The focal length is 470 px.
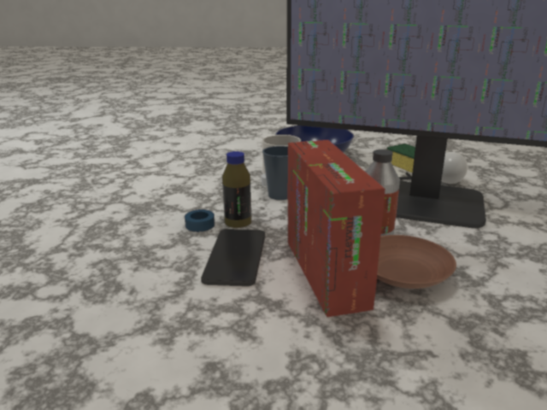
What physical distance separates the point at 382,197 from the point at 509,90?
1.319 feet

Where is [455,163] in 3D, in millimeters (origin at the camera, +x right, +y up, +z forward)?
(371, 85, 954)

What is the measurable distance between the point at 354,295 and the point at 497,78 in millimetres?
462

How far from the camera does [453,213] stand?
0.833 m

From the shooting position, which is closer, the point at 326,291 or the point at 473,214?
the point at 326,291

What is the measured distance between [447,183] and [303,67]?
0.392 metres

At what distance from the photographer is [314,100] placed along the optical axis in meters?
0.893

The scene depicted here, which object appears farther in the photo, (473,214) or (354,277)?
(473,214)

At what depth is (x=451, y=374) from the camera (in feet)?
1.620

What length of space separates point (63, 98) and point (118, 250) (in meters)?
1.293

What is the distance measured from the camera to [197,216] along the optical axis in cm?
83.1

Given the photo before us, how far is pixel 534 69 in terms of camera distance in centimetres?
74.7

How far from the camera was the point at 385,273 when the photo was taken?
667 millimetres

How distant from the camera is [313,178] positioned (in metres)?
0.583

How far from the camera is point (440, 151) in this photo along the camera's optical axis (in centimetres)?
85.8

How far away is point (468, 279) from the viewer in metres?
0.658

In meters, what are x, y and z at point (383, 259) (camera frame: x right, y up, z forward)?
(0.164, -0.081, 0.700)

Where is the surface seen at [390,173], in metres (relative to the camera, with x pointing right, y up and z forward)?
(0.180, 0.048, 0.724)

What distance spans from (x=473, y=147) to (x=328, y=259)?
2.783 feet

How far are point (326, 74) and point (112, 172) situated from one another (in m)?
0.527
